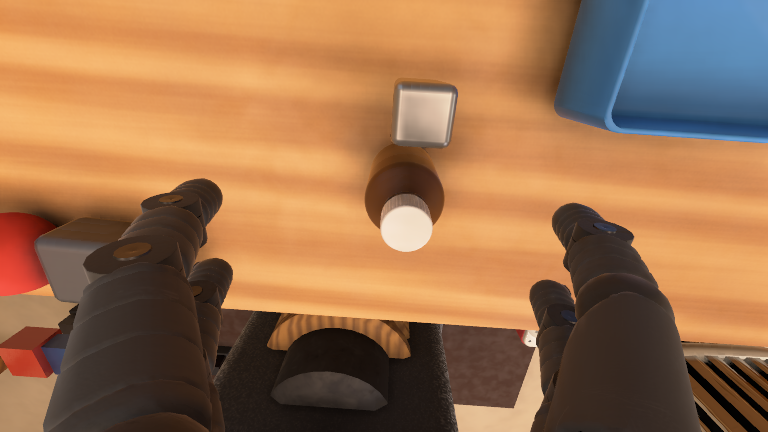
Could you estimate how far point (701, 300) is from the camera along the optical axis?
0.282m

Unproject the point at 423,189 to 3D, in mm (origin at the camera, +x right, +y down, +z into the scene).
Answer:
(22, -14, 173)

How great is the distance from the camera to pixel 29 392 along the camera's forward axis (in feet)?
5.147

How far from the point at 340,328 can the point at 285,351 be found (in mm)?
187

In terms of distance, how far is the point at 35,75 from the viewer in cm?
22.1

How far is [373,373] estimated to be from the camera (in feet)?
2.629

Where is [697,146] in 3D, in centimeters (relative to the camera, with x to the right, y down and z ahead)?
(22.4, -5.0, 22.6)

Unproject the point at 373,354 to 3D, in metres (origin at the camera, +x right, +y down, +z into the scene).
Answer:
(-0.028, 0.371, 0.850)

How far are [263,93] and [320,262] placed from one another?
141mm

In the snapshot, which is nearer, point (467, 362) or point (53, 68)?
point (53, 68)

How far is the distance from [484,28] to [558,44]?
49 mm

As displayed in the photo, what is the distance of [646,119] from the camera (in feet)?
0.659

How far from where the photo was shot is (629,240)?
3.79 inches

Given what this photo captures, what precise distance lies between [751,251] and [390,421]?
731 mm

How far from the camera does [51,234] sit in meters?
0.232

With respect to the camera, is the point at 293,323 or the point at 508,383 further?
the point at 508,383

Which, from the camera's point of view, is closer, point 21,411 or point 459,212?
point 459,212

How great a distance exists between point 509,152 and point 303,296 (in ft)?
0.705

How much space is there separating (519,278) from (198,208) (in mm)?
257

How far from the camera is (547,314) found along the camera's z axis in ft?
0.390

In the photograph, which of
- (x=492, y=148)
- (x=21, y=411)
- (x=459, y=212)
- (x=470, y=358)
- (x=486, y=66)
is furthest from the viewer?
(x=21, y=411)

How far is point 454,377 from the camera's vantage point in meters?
1.413

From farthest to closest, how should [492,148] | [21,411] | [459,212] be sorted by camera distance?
[21,411], [459,212], [492,148]
